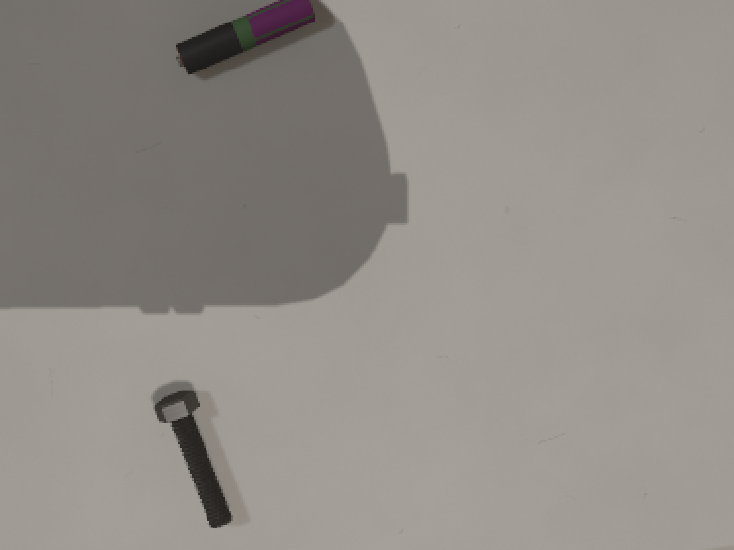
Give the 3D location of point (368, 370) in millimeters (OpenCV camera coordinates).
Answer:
(0, 31, 316)

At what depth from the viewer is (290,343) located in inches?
12.27

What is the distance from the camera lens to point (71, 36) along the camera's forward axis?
0.289m

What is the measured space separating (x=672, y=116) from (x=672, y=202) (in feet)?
0.092

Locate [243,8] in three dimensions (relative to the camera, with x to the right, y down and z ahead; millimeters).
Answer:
(-40, -86, 296)

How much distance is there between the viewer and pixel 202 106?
0.298 meters

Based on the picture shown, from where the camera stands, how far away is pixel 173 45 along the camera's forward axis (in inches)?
11.57

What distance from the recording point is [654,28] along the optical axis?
315 mm

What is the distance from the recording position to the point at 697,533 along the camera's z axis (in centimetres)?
33.9

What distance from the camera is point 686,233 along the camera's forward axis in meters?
0.325

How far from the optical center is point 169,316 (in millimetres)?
305
